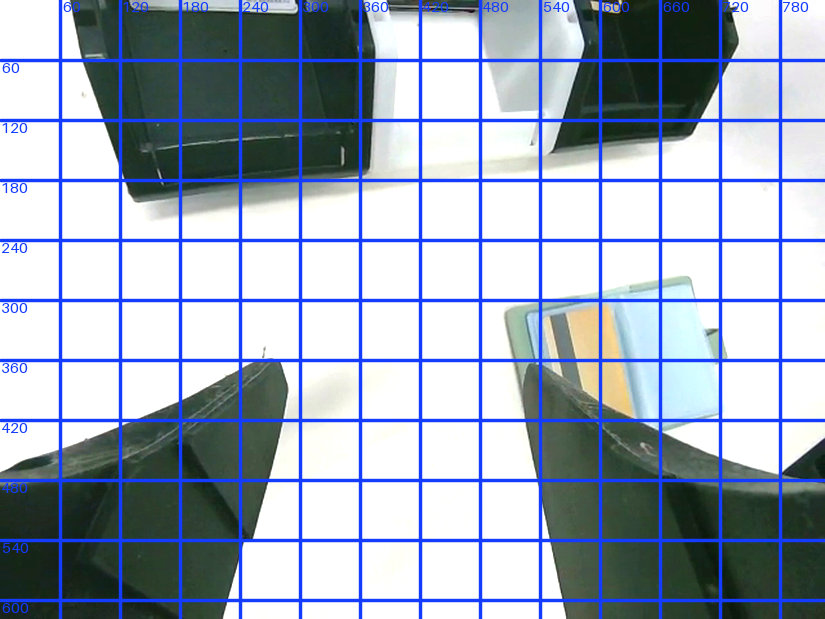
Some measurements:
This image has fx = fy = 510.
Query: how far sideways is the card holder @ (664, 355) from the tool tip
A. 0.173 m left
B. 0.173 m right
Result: B. 0.173 m right
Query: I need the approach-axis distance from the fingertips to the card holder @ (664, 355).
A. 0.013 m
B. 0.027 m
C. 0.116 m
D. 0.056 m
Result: C. 0.116 m
